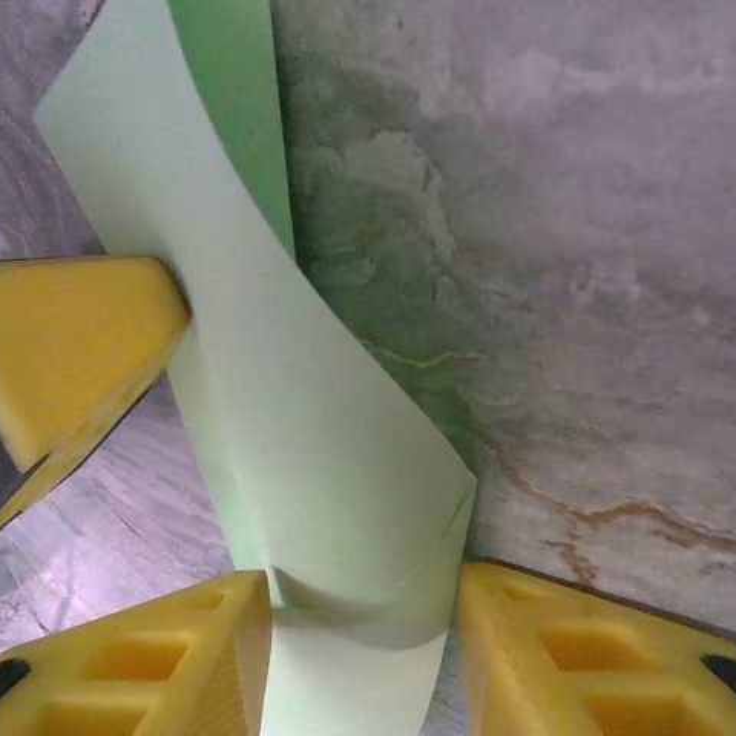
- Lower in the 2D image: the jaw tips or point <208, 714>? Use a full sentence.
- Point <208, 714> is lower in the 2D image.
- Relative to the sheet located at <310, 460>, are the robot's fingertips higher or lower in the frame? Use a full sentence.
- In the frame, the robot's fingertips appear lower than the sheet located at <310, 460>.
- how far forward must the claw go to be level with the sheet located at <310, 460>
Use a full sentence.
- The remaining forward travel before the fingers are even with the sheet located at <310, 460> is 1.3 cm.
